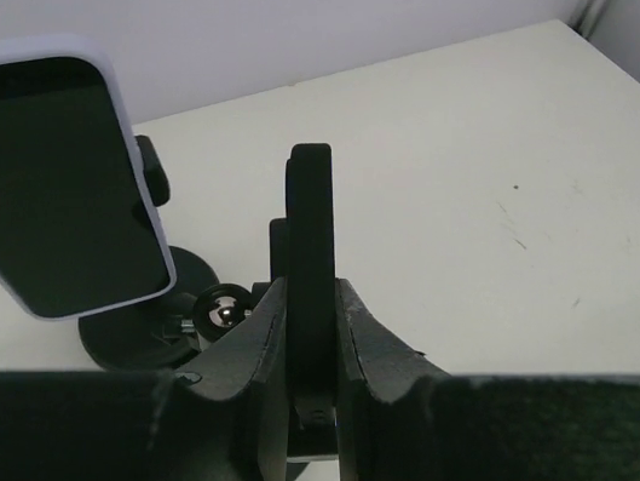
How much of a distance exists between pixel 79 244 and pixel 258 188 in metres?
0.270

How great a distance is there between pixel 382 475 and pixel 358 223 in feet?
1.282

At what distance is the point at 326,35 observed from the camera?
52.1 cm

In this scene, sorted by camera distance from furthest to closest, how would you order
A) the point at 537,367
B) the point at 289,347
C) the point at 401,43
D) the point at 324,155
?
1. the point at 401,43
2. the point at 537,367
3. the point at 324,155
4. the point at 289,347

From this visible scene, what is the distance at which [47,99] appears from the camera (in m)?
0.152

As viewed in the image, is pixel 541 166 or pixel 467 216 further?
pixel 541 166

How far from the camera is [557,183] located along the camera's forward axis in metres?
0.481

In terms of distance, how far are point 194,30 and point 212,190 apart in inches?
6.15

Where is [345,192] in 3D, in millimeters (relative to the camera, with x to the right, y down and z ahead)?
(25, -47, 464)

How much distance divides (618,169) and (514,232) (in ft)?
0.511

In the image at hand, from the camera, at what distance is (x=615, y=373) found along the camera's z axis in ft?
1.215

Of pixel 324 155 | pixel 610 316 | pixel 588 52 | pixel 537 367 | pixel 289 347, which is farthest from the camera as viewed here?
pixel 588 52

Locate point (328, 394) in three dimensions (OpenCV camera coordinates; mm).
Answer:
(2, 37, 115)

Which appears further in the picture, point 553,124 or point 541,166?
point 553,124

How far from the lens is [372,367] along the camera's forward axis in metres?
0.080

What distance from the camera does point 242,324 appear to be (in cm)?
10.5

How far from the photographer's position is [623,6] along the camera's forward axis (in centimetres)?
61.8

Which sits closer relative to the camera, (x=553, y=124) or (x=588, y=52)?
(x=553, y=124)

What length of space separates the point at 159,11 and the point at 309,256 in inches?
15.67

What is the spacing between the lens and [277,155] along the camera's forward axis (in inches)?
19.22

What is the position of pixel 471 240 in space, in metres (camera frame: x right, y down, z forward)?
(0.139, 0.000, 0.437)

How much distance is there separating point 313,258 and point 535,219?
392 millimetres

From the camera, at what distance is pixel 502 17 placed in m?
0.612
